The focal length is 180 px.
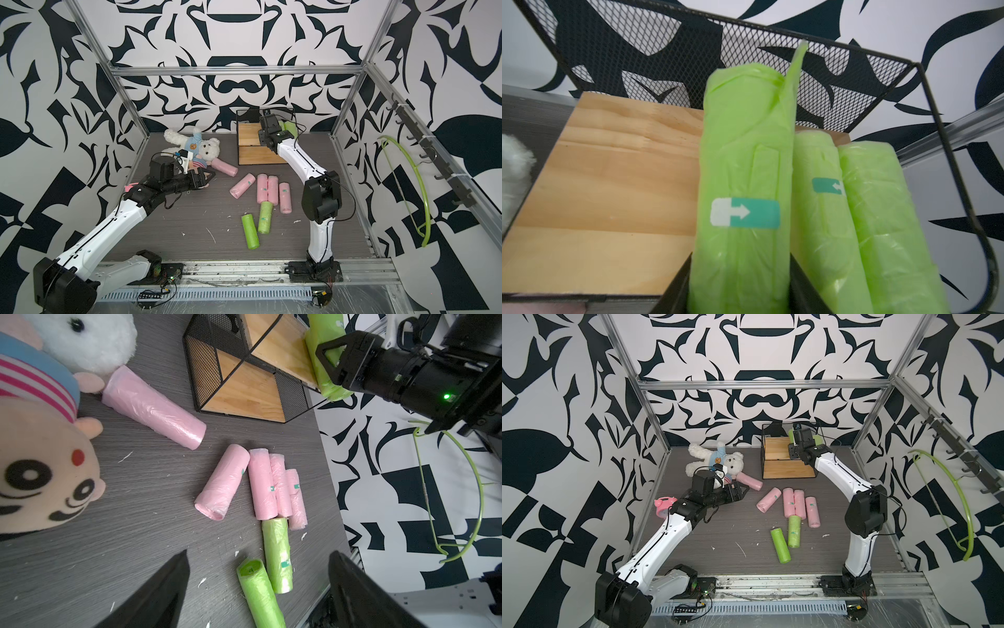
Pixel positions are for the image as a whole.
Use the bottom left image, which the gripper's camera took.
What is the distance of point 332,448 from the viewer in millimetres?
782

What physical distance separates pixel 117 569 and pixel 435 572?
86.5cm

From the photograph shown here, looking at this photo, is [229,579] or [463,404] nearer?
[463,404]

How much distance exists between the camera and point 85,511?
0.210 meters

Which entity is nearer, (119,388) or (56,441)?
(56,441)

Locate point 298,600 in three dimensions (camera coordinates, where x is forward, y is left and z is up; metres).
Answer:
(0.424, -0.102, -0.306)

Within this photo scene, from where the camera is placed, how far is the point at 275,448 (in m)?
0.507

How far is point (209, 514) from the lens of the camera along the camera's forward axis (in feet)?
1.023

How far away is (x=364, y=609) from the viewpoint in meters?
0.071

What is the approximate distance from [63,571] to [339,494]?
821 millimetres

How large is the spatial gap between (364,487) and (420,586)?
1.148ft

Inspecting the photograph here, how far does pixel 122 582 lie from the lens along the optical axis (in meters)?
0.218

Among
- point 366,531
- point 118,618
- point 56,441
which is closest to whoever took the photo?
point 118,618

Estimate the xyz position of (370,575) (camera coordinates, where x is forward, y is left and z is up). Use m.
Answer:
(0.708, -0.464, -0.417)

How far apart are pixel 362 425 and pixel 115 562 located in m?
0.812

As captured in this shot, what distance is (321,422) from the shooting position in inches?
31.99

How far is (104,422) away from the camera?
24.2 cm
